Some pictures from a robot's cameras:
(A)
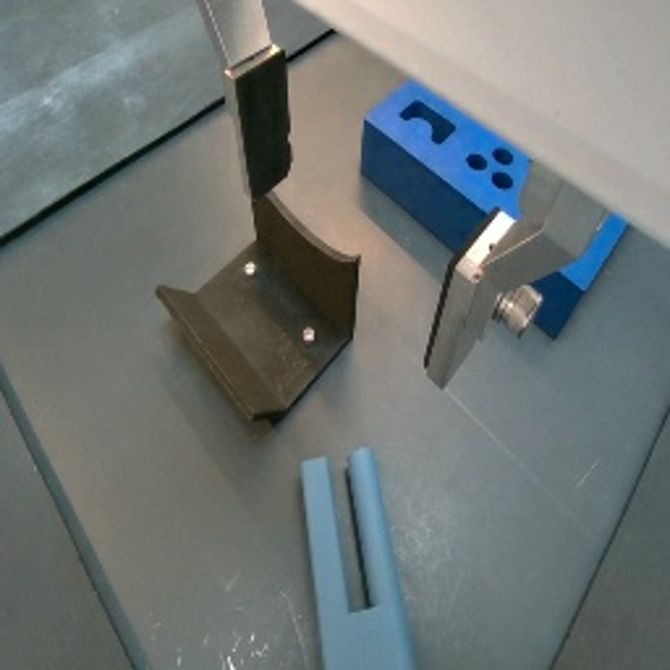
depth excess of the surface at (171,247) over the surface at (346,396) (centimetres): 6.8
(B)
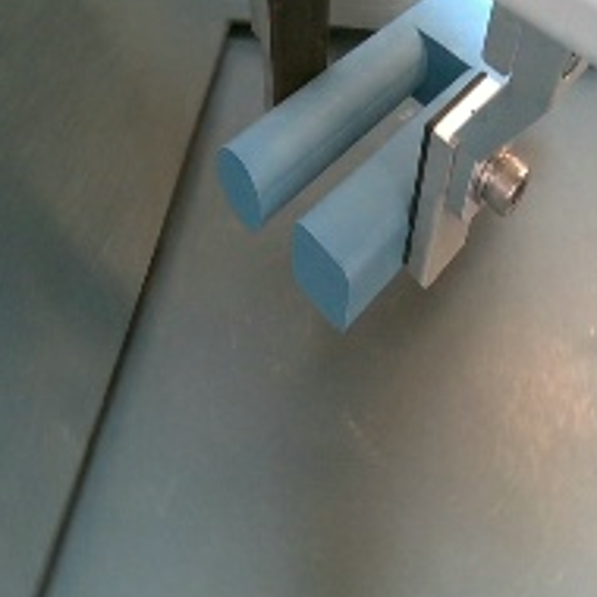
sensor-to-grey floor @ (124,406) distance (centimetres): 18.7
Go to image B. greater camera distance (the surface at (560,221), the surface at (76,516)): surface at (560,221)
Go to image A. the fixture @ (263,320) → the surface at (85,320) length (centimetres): 15.6
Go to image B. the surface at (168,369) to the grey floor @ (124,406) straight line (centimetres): 1.9
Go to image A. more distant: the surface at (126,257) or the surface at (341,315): surface at (126,257)
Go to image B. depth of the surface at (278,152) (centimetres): 14.5
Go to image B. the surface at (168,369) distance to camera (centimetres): 19.4
